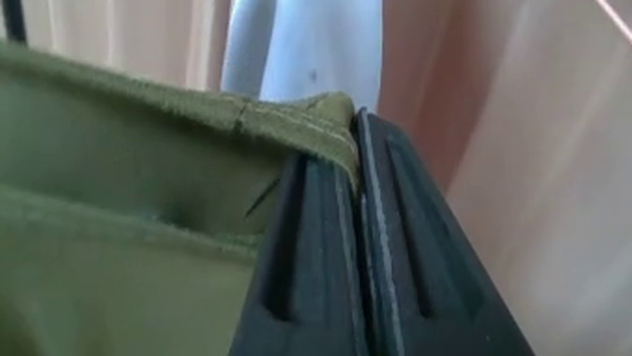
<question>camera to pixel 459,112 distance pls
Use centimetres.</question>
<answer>73.6 centimetres from the camera.</answer>
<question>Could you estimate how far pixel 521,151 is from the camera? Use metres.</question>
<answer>Its depth is about 0.733 metres.</answer>
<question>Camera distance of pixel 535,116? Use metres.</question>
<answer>Looks like 0.694 metres.</answer>
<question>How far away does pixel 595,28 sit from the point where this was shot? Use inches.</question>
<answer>The depth is 23.8 inches.</answer>
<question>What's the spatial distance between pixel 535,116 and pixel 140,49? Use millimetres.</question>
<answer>Around 529 millimetres, point to point.</answer>
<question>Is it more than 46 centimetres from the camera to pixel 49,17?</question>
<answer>yep</answer>
